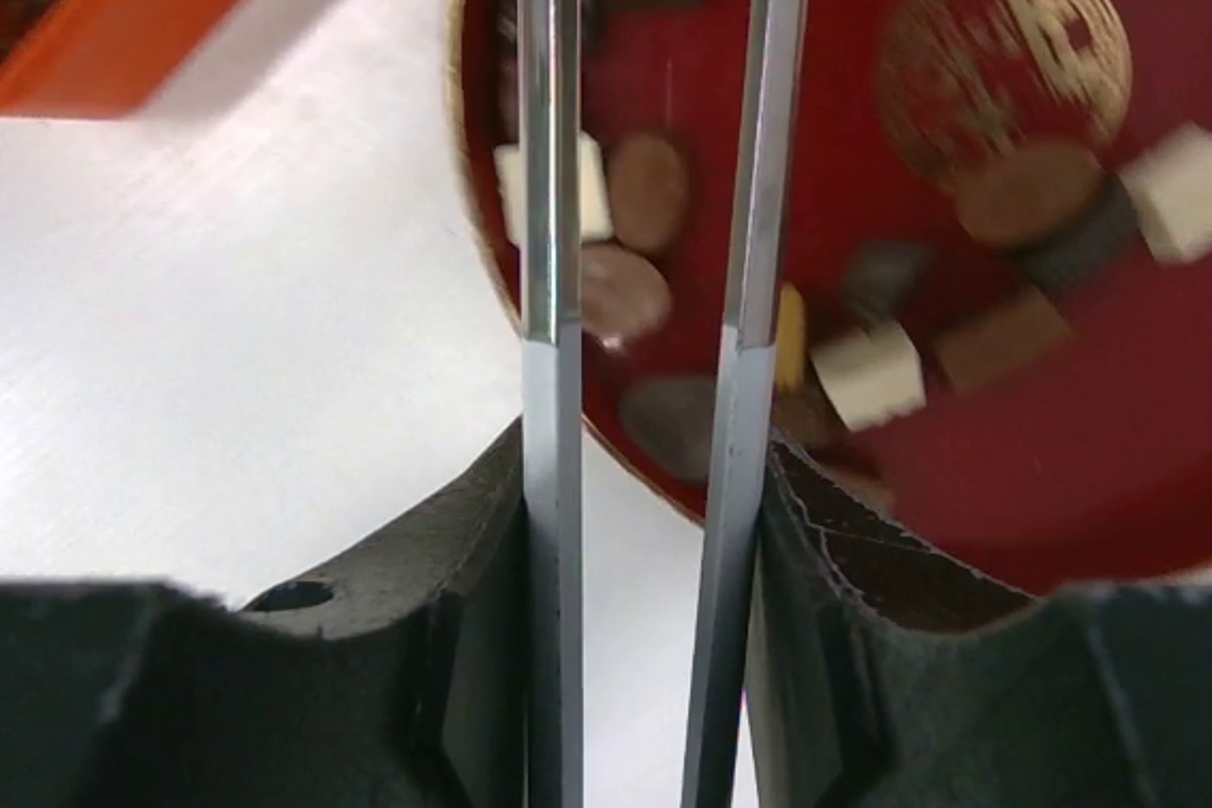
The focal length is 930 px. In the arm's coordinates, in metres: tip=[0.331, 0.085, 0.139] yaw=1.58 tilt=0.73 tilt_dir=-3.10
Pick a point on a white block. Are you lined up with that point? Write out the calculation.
White block: pixel (1183, 182)
Where the gripper would land if lowered straight down: (659, 312)
Error right in the image ~ 0.141 m
Error up in the image ~ 0.036 m
Image right, in the arm's axes = (cos(yaw), sin(yaw)) = (cos(1.58), sin(1.58)) = (-0.009, 1.000)
Image up, in the arm's axes = (-sin(yaw), cos(yaw)) = (-1.000, -0.009)
Move = error right * image right + error up * image up = 0.141 * (-0.009, 1.000) + 0.036 * (-1.000, -0.009) = (-0.037, 0.141) m
Target = tip + move = (0.331, 0.085) + (-0.037, 0.141) = (0.294, 0.226) m
Distance to move = sqrt((-0.037)**2 + 0.141**2) = 0.146 m
Lined up (within 0.02 m)? 0.146 >= 0.02, so no
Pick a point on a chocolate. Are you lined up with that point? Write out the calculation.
Chocolate: pixel (648, 174)
Where the gripper would land if lowered straight down: (659, 312)
Error right in the image ~ -0.003 m
Error up in the image ~ 0.038 m
Image right, in the arm's axes = (cos(yaw), sin(yaw)) = (cos(1.58), sin(1.58)) = (-0.009, 1.000)
Image up, in the arm's axes = (-sin(yaw), cos(yaw)) = (-1.000, -0.009)
Move = error right * image right + error up * image up = -0.003 * (-0.009, 1.000) + 0.038 * (-1.000, -0.009) = (-0.038, -0.003) m
Target = tip + move = (0.331, 0.085) + (-0.038, -0.003) = (0.293, 0.082) m
Distance to move = sqrt((-0.038)**2 + (-0.003)**2) = 0.038 m
Lined up (within 0.02 m)? 0.038 >= 0.02, so no
